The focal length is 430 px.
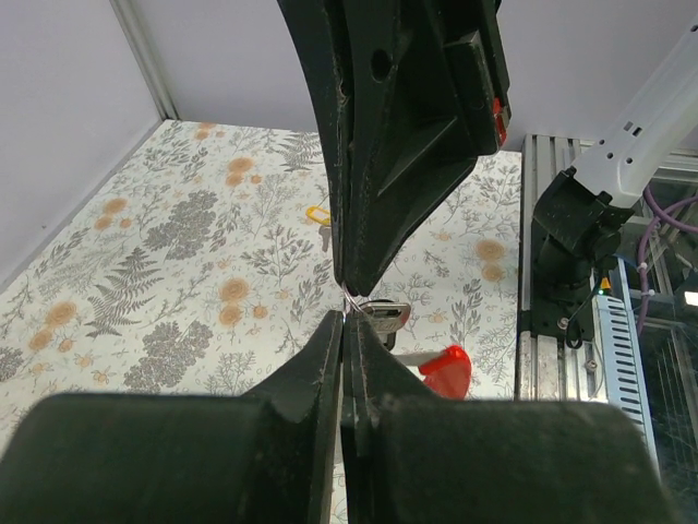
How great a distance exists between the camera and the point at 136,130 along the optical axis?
85.1 cm

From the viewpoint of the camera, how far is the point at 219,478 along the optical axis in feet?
0.10

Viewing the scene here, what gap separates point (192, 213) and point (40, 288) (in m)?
0.24

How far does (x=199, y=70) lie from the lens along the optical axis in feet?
2.71

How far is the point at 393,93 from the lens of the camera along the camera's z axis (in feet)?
0.46

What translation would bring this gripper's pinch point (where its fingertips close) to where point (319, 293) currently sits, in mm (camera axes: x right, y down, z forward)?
(-39, 15, 415)

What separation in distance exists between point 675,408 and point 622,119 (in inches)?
11.91

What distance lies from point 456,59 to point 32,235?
0.76m

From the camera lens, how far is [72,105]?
0.70 meters

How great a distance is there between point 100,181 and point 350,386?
836mm

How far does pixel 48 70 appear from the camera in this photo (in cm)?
65.5

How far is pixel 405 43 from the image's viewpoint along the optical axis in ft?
0.46

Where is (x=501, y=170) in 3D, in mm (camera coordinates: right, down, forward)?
(247, -160, 700)

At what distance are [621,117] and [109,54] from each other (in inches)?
32.28

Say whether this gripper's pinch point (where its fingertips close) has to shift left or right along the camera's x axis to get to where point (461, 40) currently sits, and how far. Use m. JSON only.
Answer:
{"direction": "right", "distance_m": 0.043}

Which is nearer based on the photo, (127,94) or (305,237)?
(305,237)

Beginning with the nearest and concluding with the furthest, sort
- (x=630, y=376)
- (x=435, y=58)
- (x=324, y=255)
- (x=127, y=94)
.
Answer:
(x=435, y=58) → (x=630, y=376) → (x=324, y=255) → (x=127, y=94)

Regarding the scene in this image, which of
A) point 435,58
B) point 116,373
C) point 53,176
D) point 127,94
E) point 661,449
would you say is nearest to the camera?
point 435,58

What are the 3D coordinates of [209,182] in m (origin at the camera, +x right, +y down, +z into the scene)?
(-0.245, -0.147, 0.731)

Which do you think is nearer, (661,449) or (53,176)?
(661,449)

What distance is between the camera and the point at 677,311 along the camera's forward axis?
51.1 centimetres

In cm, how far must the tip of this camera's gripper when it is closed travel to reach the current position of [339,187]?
4.8

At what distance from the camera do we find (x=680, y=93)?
1.201 ft

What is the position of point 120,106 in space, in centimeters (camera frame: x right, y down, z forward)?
(-44.2, -30.8, 80.3)

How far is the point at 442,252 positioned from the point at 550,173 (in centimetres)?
25.6

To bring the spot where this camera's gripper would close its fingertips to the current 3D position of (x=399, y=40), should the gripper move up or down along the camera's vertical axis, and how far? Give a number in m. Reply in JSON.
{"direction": "up", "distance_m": 0.091}

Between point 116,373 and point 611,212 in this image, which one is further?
point 116,373
